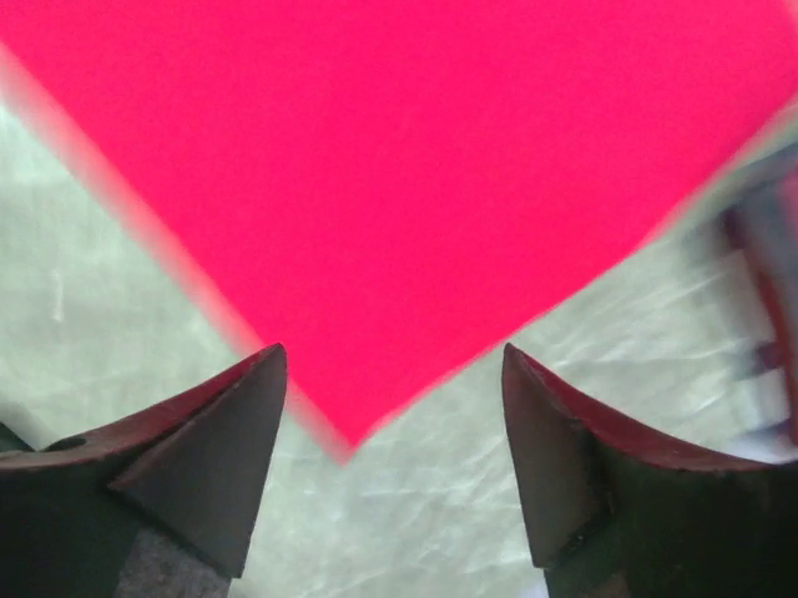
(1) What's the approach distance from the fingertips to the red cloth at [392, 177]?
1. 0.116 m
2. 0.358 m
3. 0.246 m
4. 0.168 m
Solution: 4
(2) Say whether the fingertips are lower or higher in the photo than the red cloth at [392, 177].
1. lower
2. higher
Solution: 1
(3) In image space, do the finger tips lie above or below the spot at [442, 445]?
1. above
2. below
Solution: 1
